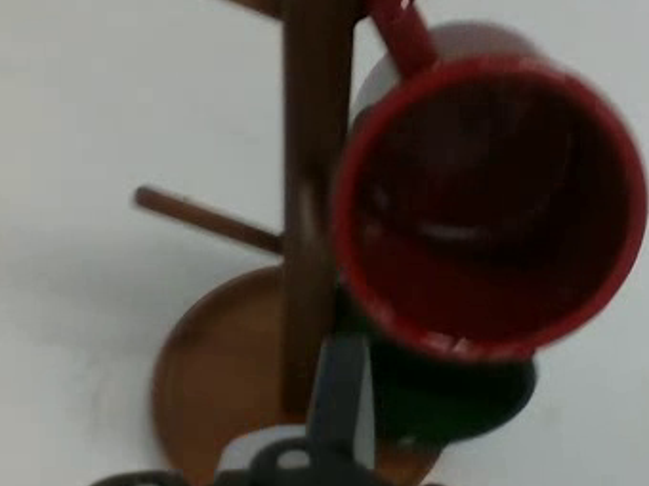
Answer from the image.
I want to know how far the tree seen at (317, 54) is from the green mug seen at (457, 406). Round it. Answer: ~20 centimeters.
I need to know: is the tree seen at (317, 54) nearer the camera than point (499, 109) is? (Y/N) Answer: Y.
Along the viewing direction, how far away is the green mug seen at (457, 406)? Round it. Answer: ~50 centimeters.
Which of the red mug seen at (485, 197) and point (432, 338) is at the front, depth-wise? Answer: Point (432, 338).
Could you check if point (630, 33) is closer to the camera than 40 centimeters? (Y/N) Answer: N.
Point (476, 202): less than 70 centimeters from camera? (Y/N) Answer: Y.
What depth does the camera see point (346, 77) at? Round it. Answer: ~38 centimeters.
